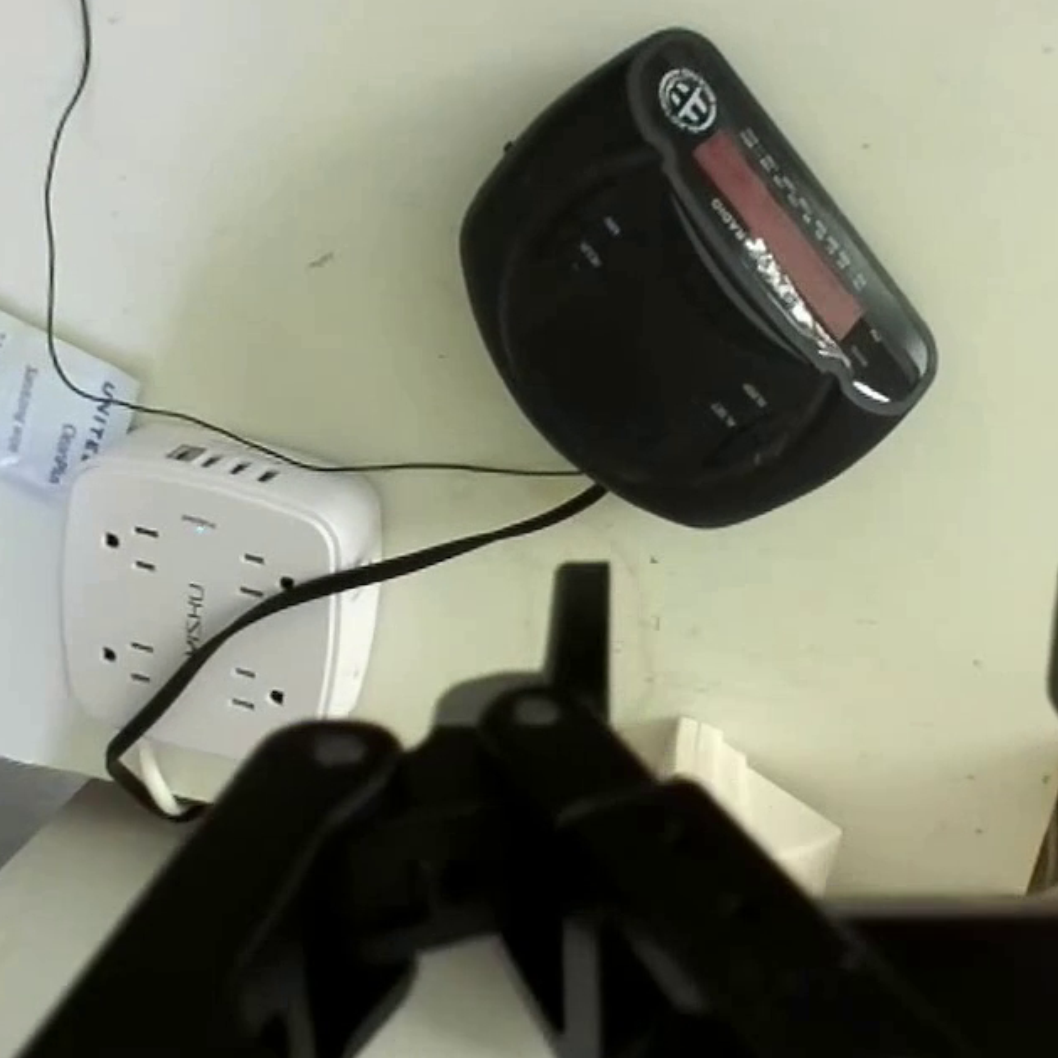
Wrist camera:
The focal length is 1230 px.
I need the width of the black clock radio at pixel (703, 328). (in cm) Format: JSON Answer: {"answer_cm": 10.9}
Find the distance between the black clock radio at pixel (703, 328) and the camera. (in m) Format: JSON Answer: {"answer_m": 0.344}
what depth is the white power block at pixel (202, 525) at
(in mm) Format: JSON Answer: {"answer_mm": 406}
